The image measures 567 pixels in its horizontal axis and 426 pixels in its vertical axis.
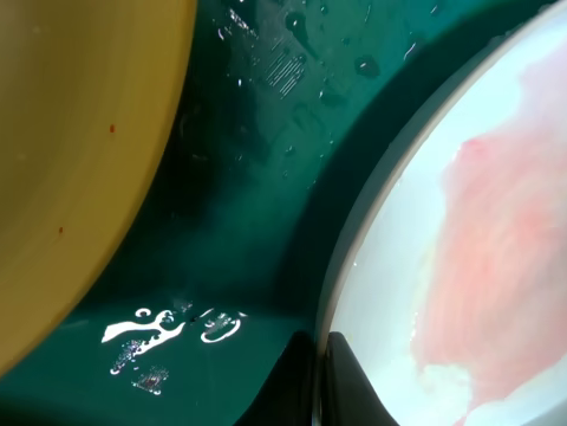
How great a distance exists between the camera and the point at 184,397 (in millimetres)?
106

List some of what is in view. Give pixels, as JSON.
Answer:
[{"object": "thin pink film", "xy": [528, 237]}]

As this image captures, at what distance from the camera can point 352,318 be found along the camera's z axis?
3.78 inches

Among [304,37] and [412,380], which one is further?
[412,380]

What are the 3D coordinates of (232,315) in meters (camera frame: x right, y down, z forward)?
(-0.013, 0.026, 0.101)

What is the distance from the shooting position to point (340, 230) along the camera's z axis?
0.310ft

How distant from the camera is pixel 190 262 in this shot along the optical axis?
92 millimetres

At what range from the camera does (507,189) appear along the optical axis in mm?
98

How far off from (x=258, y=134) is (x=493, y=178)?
0.061 meters

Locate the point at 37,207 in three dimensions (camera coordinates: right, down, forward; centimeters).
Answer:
(-4.6, -0.1, 7.5)

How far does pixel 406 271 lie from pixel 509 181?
0.037 metres

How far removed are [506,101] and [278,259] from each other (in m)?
0.068

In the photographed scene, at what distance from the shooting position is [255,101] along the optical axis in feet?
0.272

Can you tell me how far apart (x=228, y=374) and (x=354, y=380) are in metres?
0.051

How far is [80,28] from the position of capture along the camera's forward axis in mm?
69

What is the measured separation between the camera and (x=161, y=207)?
8.6cm
